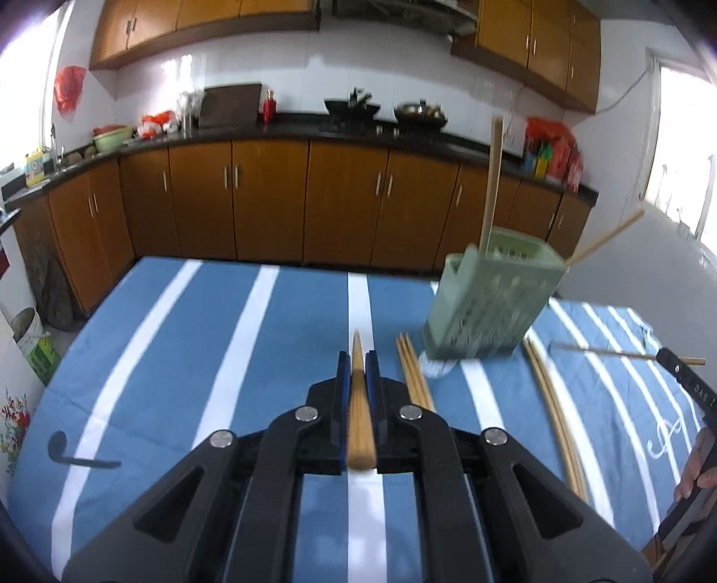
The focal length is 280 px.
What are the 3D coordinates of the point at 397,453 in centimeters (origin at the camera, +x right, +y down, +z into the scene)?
(1.0, 4.2, 6.3)

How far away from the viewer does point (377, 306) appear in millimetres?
354

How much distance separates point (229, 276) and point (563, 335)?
1.743 ft

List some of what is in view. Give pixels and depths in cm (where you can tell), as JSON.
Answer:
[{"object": "blue striped tablecloth", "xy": [202, 359], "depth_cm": 24.4}, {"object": "white bucket", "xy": [27, 332]}, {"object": "wooden chopstick", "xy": [359, 413]}, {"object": "green perforated utensil holder", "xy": [491, 305], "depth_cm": 24.8}]

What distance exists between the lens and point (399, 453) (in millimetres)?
63

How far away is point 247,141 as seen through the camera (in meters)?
1.052

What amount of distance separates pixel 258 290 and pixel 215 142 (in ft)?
3.650

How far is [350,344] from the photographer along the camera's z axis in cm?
29.6

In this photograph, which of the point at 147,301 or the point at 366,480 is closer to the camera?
the point at 366,480

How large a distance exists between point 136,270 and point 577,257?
593 mm

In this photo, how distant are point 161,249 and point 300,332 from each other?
153.2 cm

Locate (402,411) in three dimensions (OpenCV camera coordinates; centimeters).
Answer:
(1.3, 3.5, 7.5)

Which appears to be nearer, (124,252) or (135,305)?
(135,305)

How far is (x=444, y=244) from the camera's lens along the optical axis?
4.825ft

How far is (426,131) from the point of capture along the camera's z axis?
1.300 m

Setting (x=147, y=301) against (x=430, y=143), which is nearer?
(x=147, y=301)

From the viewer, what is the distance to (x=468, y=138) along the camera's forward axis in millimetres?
1592

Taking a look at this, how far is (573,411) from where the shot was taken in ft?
0.783
